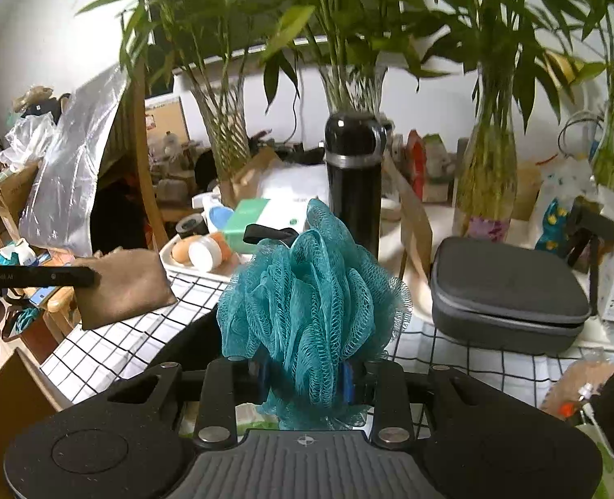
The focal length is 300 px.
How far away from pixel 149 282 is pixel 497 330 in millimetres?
352

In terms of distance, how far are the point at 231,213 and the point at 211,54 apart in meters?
0.31

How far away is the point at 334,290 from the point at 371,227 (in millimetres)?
269

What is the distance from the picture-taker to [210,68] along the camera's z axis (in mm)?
460

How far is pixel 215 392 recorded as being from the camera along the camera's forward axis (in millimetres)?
71

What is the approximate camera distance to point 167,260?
530 mm

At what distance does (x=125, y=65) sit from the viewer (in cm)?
38.7

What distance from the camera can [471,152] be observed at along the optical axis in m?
0.41

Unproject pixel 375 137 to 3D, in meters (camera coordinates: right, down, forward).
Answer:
(0.069, -0.115, 0.294)

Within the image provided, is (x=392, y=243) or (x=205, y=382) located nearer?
(x=205, y=382)

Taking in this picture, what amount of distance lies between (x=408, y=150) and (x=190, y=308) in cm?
64.2

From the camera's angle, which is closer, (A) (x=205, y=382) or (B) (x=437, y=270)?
(A) (x=205, y=382)

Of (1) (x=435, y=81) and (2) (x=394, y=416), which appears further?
(1) (x=435, y=81)

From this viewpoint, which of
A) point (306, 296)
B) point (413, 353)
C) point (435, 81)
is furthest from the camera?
point (435, 81)

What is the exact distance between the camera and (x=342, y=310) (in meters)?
0.10

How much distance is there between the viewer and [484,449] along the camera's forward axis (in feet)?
0.14

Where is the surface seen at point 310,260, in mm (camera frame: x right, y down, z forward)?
(1, 4, 123)

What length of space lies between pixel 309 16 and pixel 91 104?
71.6cm

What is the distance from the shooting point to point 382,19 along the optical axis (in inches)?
13.02

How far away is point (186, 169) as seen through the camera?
1.13 m

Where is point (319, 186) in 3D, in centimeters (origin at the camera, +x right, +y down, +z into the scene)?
(2.1, -10.8, 51.7)

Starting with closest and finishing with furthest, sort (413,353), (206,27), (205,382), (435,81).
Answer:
(205,382) → (413,353) → (206,27) → (435,81)

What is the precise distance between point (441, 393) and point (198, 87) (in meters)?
0.59
